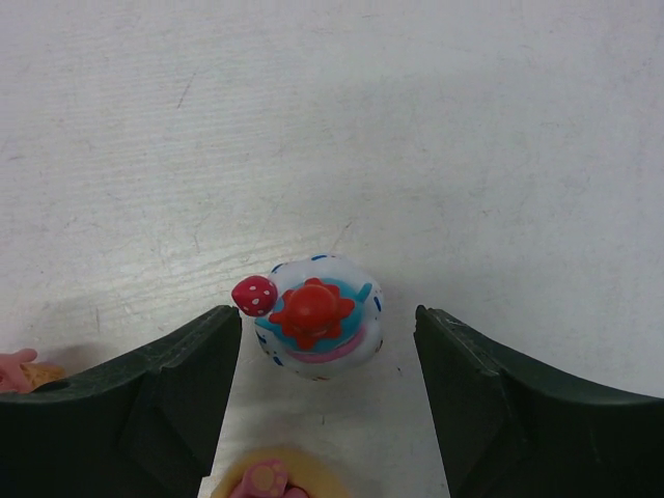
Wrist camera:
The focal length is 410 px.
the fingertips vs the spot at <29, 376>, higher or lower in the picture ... higher
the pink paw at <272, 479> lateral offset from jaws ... 1.9 centimetres to the left
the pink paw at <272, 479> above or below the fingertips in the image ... below
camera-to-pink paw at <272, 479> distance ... 15.6 centimetres
